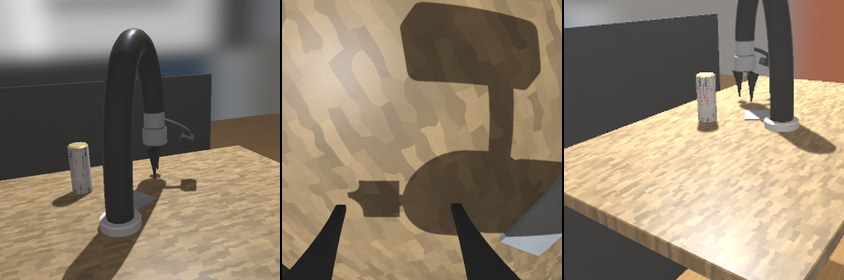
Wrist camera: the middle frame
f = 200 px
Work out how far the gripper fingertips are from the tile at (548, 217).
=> 14.2 centimeters
